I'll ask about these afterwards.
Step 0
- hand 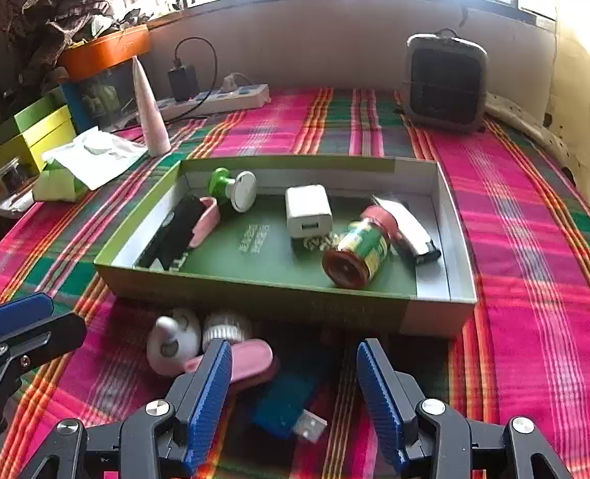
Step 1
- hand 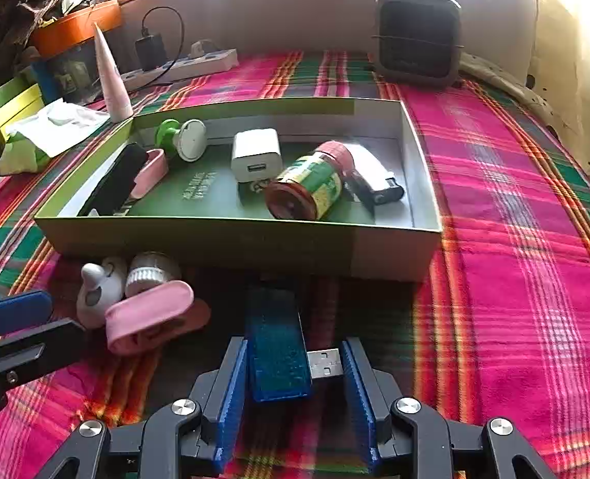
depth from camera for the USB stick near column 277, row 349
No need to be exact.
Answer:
Approximately 4 inches.
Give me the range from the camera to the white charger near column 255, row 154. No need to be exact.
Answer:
Approximately 8 inches.
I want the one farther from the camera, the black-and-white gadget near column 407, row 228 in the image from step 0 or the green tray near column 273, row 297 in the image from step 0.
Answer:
The black-and-white gadget.
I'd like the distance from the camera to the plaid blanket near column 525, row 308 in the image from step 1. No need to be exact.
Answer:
Approximately 5 inches.
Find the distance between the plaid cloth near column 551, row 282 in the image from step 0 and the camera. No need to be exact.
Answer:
Approximately 7 inches.
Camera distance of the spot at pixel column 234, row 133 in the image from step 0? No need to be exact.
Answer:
Approximately 16 inches.
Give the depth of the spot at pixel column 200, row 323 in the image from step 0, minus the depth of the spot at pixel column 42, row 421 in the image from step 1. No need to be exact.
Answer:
3 inches.
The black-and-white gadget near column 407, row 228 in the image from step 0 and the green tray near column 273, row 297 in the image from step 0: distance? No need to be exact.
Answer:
Approximately 4 inches.
